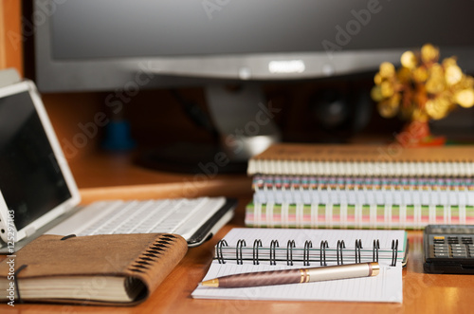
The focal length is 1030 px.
> What's your best estimate of how long the pen is? Tell me briefly.
The longest visible dimension of the pen is 137 millimeters.
> how far is it the spiral wire binding at pixel (306, 252) to the pen at pixel (296, 275)
Answer in a sentence.
A string stretched from the spiral wire binding at pixel (306, 252) to the pen at pixel (296, 275) would measure 44 millimeters.
> I need the length of the spiral wire binding at pixel (306, 252). Answer in a sentence.
In the real world, the longest dimension of the spiral wire binding at pixel (306, 252) is about 145 millimeters.
> In the real world, how wide is the pen? Tell me briefly.
The true width of the pen is 10 millimeters.
> wondering how long the notebook spiral coil at pixel (304, 252) is
Answer in a sentence.
End to end, the notebook spiral coil at pixel (304, 252) spans about 146 millimeters.
